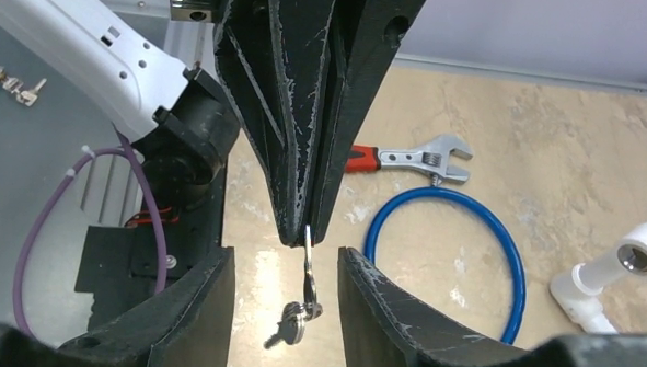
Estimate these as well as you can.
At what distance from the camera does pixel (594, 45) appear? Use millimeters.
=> That's 743 millimeters.
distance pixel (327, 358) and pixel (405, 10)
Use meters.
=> roughly 0.378 meters
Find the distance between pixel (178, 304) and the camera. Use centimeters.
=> Looks like 9.1 centimeters.
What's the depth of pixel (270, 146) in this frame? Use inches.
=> Its depth is about 6.8 inches.
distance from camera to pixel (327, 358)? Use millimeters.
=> About 445 millimeters from the camera.
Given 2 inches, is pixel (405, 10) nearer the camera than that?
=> No
